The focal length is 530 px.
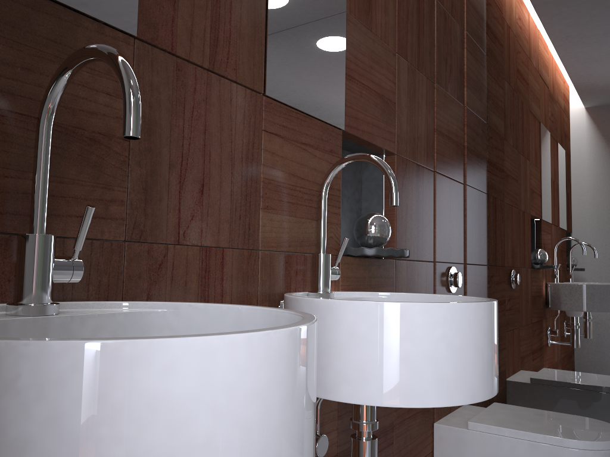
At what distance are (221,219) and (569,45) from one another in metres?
1.92

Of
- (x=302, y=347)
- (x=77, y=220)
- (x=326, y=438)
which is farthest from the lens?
(x=326, y=438)

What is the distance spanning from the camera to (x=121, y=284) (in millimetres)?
789

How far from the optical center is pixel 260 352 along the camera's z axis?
406 millimetres

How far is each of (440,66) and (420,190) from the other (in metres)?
0.51

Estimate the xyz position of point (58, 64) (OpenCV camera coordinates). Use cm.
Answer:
(-33, -22, 72)

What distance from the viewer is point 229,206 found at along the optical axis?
3.24 feet

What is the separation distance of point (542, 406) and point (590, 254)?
2.13 ft

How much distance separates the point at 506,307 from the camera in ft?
7.45

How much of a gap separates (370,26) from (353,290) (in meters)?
0.74

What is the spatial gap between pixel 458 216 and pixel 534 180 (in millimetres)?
458

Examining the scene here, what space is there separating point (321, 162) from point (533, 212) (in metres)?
1.35

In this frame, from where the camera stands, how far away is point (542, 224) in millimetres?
2213

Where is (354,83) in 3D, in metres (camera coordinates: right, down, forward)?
(0.13, -0.38, 1.40)

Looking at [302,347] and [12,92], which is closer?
[302,347]

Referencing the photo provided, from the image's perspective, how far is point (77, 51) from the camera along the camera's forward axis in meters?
0.60

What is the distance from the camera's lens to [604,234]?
81.9 inches

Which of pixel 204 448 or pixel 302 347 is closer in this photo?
pixel 204 448

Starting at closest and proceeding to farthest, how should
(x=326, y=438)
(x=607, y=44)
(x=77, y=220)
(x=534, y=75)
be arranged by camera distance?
(x=77, y=220), (x=326, y=438), (x=607, y=44), (x=534, y=75)

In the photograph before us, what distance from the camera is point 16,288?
62 cm

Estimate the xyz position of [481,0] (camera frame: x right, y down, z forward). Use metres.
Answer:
(0.79, -1.02, 2.36)

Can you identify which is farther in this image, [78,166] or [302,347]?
[78,166]

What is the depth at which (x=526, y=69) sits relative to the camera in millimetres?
2299
